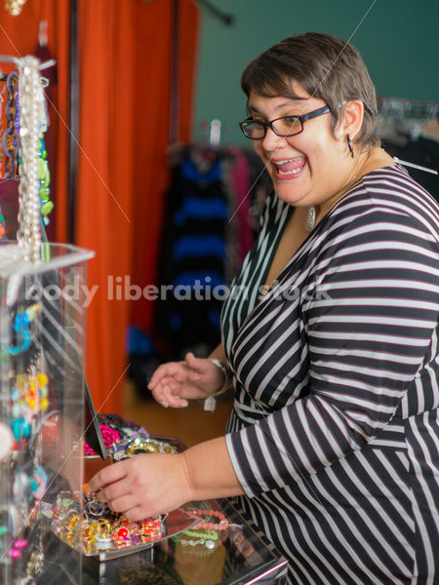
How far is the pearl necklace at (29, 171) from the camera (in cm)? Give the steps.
Edges: (32, 57), (32, 261)
Real span: about 26.2 cm
Apparent span = 261 - 57 = 204 px
Focal length: about 580 px
Distance from the camera = focal length * real span / apparent span = 580 * 26.2 / 204 = 74.5 cm
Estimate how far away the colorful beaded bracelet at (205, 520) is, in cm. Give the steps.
Edges: (187, 513), (229, 525)
Real span: about 7.0 cm
Apparent span = sqrt((229 - 187)^2 + (525 - 513)^2) = 44 px
Distance from the camera = focal length * real span / apparent span = 580 * 7.0 / 44 = 92.3 cm
